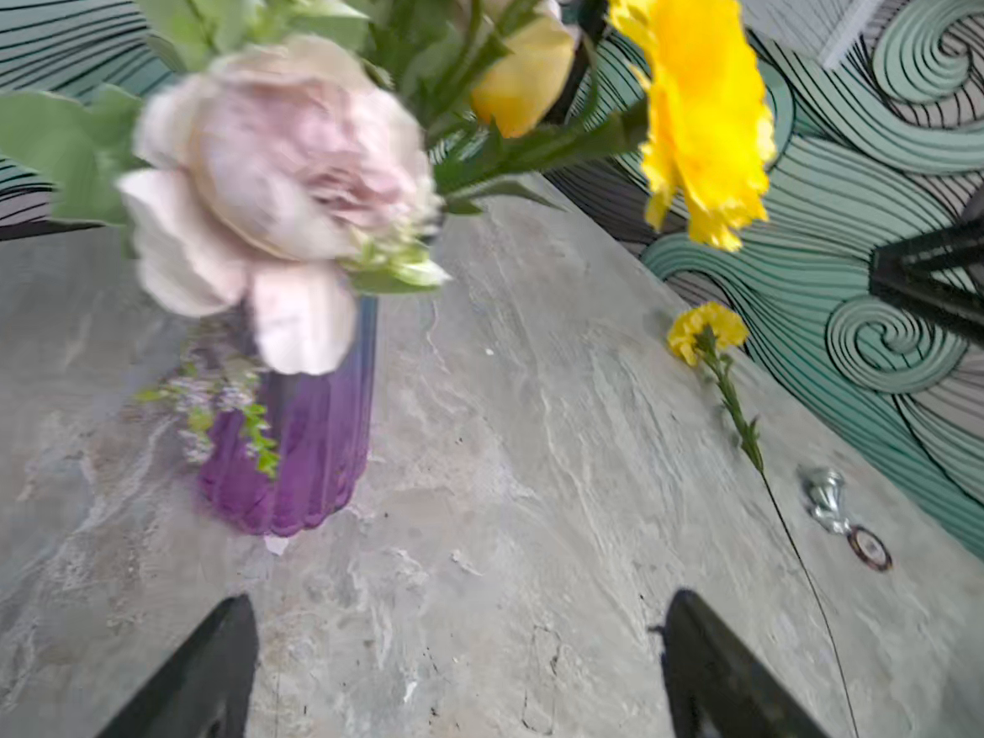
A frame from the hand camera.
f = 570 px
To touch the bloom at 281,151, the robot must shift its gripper 34mm to the left, 61mm up and 46mm forward.
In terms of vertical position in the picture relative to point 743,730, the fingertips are further up.
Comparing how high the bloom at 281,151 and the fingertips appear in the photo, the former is higher.
